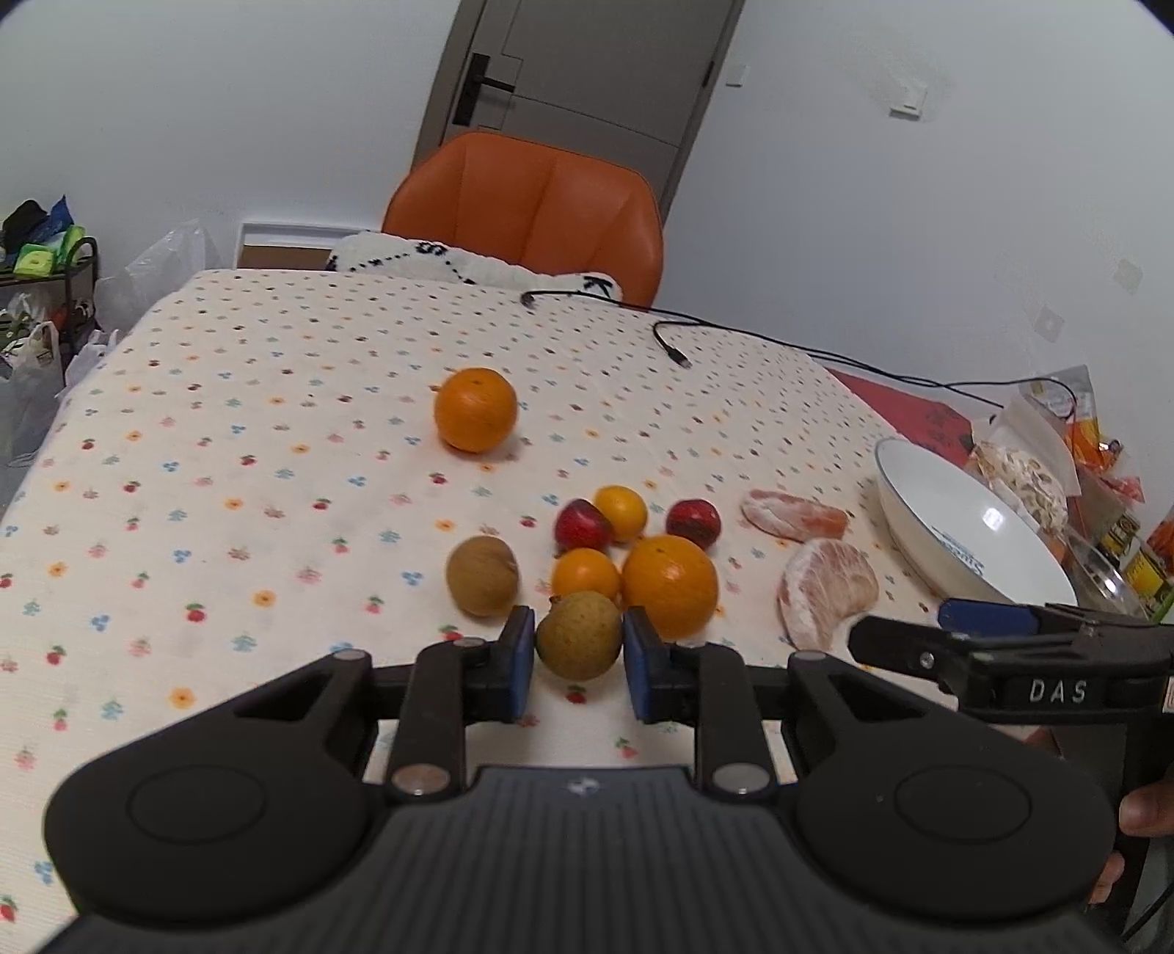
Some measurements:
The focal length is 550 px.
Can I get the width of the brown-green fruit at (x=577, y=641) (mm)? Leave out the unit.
23
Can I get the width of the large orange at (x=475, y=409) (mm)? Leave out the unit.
40
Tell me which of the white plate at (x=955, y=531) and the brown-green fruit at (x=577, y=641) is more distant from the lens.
white plate
